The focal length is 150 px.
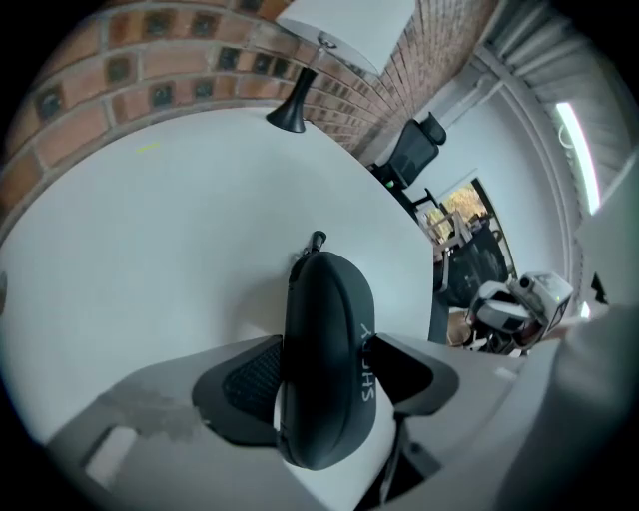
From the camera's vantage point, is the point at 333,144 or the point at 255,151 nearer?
the point at 255,151

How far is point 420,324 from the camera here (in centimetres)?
21.8

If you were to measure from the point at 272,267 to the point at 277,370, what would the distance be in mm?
88

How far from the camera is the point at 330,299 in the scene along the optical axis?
0.103m

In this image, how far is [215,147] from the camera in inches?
6.28

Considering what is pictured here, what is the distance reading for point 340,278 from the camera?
10.9cm

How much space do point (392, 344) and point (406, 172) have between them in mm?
1516

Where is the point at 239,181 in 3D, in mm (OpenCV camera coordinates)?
(-103, -97, 159)

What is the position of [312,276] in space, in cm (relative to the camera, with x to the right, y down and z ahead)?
(-0.8, 1.3, 11.0)

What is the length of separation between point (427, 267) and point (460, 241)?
3.493ft

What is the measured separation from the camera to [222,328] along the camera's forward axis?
0.098m

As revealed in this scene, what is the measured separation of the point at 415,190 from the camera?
208.0 cm

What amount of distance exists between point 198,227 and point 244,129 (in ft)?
0.735

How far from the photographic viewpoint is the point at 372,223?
26.2cm

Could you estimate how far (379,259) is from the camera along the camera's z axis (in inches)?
8.92

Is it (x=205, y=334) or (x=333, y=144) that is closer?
(x=205, y=334)

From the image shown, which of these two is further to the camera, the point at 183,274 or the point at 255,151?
the point at 255,151

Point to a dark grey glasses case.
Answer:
[324, 350]
